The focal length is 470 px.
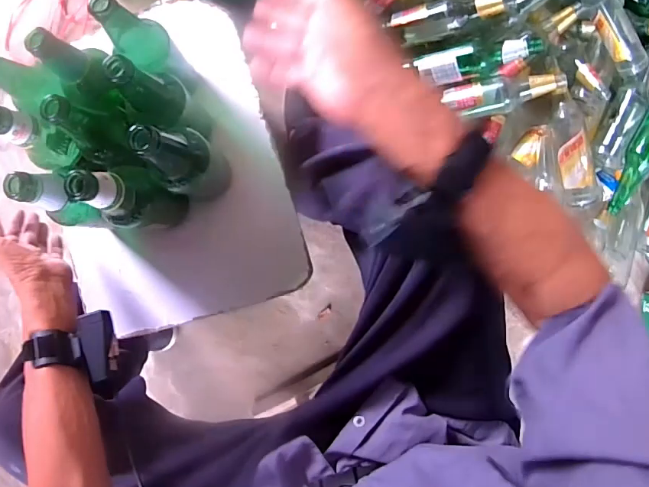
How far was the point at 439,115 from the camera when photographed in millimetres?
287

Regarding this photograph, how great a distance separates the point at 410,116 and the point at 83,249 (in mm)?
507

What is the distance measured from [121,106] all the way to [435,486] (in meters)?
0.464

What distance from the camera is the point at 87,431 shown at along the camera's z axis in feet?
1.195

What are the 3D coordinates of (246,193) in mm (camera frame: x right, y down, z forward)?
(-99, -64, 597)

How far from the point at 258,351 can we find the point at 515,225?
63.0 centimetres

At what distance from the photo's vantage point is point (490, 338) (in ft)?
1.331

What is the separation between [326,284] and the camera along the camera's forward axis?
2.753 feet

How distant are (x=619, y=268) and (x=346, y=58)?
0.754 metres

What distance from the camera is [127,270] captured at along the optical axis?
0.600 meters

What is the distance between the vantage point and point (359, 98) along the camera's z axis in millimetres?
296

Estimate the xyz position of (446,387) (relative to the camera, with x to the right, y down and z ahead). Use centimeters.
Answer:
(11.8, 13.7, 42.5)

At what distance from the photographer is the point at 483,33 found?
772mm

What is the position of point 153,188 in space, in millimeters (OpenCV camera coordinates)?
(-179, -56, 468)

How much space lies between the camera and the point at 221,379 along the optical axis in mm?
842

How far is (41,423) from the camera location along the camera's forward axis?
0.342 m
